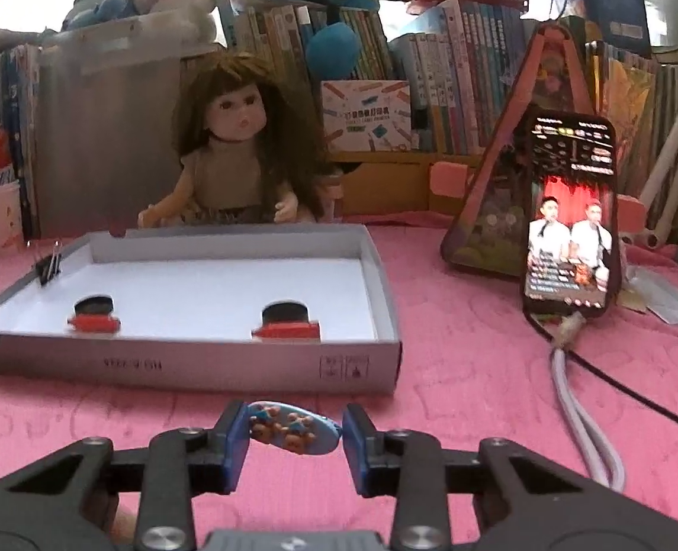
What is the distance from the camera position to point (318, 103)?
55.1 centimetres

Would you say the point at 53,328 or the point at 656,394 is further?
the point at 53,328

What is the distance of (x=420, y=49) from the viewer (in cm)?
53.7

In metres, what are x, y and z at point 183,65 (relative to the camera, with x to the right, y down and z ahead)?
(-0.201, -0.285, 0.518)

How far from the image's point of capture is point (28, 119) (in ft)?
1.621

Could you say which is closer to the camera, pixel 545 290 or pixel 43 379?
pixel 43 379

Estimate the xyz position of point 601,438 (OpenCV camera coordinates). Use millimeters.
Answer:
(142, 83, 193)

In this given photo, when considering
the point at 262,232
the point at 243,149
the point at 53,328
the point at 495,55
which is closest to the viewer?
the point at 53,328

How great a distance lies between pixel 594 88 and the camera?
1.729ft

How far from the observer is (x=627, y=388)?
0.790 feet

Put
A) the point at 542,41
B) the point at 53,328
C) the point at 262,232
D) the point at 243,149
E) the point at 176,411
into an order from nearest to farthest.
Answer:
1. the point at 176,411
2. the point at 53,328
3. the point at 542,41
4. the point at 262,232
5. the point at 243,149

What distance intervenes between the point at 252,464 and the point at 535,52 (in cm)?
38.6

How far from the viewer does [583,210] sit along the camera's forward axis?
0.326 metres

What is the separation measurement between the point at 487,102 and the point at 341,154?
0.237m

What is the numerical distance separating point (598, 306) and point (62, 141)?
67.7 centimetres

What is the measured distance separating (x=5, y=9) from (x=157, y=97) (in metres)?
0.539

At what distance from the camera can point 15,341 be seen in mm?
223

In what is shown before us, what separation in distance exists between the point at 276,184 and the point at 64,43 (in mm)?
402

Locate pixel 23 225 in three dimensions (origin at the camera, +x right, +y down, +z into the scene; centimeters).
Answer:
(-45.7, -8.2, 52.4)

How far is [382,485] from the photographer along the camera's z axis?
9.2 cm

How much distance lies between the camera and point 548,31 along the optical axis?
31.8 cm

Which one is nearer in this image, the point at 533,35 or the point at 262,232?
the point at 533,35

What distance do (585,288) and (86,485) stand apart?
0.367m
